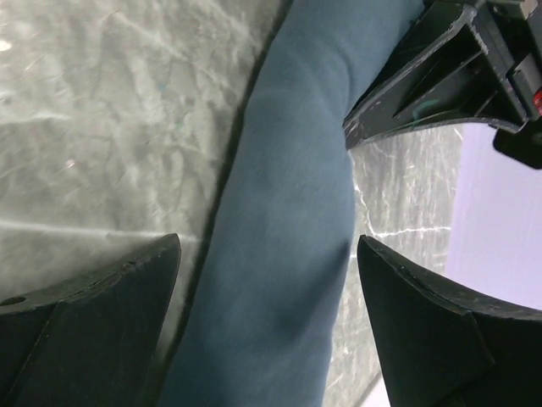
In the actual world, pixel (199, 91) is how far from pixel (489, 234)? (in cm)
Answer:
Around 57.4 centimeters, point to point.
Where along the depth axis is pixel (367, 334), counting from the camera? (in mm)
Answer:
Pixel (367, 334) sits about 357 millimeters away.
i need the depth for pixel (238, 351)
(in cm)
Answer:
14.1 centimeters.
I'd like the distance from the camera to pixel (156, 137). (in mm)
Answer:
It's about 138 millimeters away.
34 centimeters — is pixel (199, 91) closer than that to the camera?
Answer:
Yes.
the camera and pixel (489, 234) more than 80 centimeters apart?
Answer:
No.
